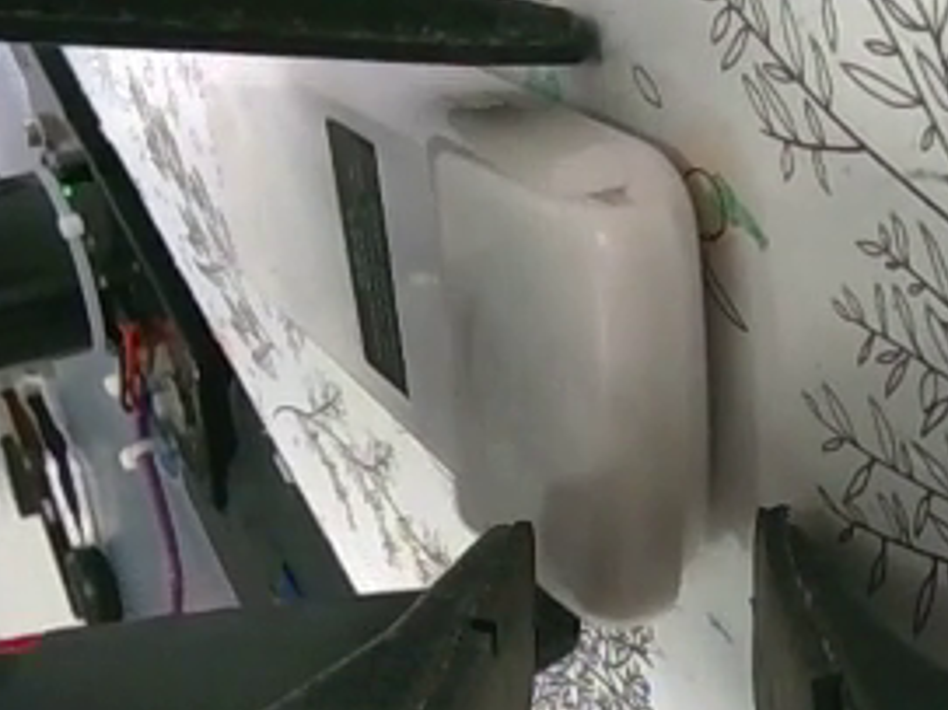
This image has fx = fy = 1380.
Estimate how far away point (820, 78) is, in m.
0.12
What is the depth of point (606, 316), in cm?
13.7
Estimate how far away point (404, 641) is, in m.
0.11
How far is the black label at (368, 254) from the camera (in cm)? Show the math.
Actual span ~ 3.5 cm
Endpoints: (350, 131), (386, 377)
Apparent span = sqrt((386 - 350)**2 + (377 - 131)**2) = 249 px
Distance from the camera = focal length * actual span / apparent span = 1380 * 3.5 / 249 = 19.4 cm
